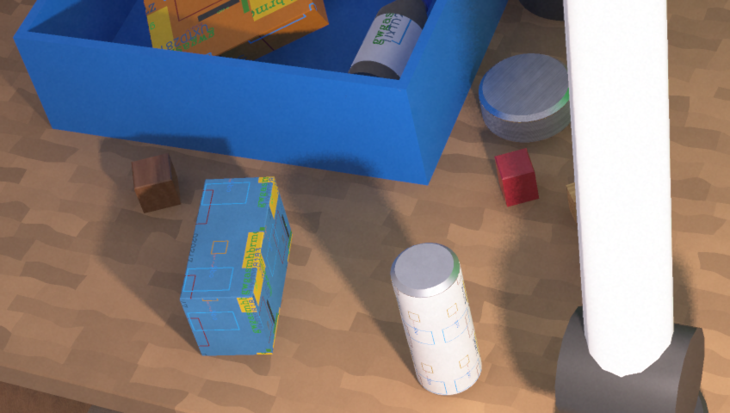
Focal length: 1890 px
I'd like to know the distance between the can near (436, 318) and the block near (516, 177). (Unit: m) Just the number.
0.22
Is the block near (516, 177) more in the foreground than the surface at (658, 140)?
no
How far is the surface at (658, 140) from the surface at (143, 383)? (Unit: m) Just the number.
0.55
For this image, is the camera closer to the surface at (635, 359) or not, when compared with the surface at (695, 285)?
yes
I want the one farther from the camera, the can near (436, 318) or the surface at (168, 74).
surface at (168, 74)
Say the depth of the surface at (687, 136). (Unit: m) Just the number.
1.64
